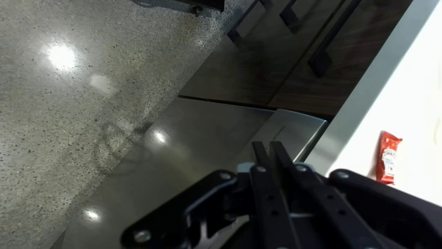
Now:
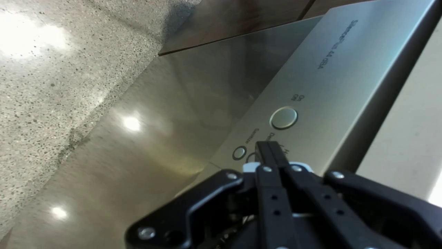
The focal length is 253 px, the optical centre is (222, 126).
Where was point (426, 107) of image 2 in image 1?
hidden
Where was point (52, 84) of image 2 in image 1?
[96, 119]
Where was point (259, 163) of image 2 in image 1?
on the gripper
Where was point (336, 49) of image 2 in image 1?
hidden
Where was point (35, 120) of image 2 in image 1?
[82, 147]
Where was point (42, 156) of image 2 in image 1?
[86, 175]
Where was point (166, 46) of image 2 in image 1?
[185, 87]
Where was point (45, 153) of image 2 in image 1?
[88, 173]
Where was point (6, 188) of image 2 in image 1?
[59, 200]
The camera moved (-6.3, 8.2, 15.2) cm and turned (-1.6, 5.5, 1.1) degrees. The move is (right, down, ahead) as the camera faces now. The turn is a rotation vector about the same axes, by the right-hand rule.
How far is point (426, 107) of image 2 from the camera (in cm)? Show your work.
Same point in image 1: hidden, so can't triangulate
Depth ≈ 15.1 cm
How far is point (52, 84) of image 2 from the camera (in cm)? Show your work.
Same point in image 1: (96, 119)
Lens distortion: small
With the camera's turn undone = (96, 119) rotated by (1.6, -5.5, -1.1) degrees = (64, 114)
Parallax in y = 114 − 84 = 30 px
Pixels from centre = 114 − 126 = -12 px
Depth = (focal length × move down − pixels from centre × move ahead) / parallax = (253 × 8.2 − (-12) × 15.2) / 30 = (2074.6 − (-182.4)) / 30 = 2257 / 30 = 75.2 cm
